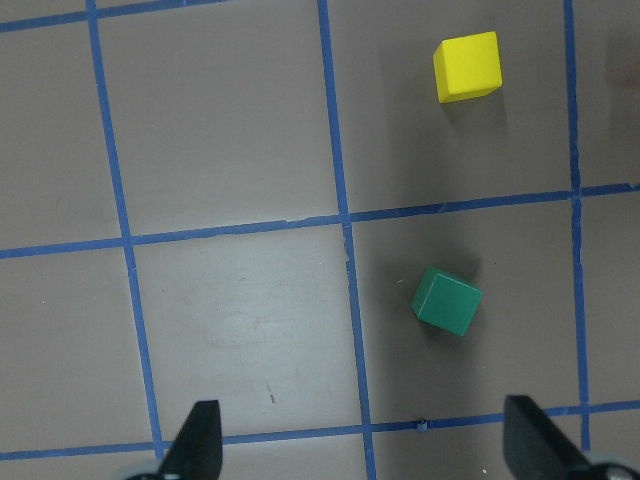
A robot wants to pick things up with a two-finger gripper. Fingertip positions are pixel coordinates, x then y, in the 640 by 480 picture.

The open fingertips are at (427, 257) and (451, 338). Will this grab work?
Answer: Yes

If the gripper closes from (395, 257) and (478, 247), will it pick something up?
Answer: No

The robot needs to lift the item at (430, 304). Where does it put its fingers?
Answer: [[425, 335], [464, 258]]

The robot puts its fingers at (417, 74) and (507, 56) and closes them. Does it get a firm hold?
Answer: Yes

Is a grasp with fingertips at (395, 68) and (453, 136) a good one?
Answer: No

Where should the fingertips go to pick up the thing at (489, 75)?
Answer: [[422, 75], [503, 75]]

